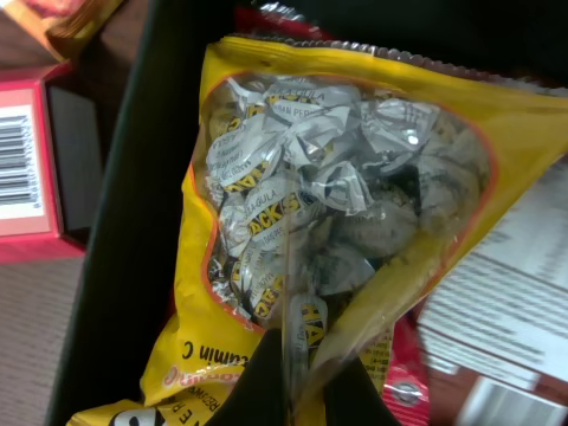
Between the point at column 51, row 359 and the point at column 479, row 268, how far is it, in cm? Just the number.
20.3
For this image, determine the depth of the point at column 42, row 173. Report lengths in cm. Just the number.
14.3
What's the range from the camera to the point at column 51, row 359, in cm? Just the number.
19.4
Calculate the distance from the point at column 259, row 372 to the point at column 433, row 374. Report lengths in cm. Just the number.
10.5
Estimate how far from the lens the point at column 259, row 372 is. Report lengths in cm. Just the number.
7.0
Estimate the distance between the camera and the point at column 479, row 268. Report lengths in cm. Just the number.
14.4
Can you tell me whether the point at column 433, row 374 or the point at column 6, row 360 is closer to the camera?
point at column 433, row 374
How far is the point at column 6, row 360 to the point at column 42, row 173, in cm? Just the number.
11.4
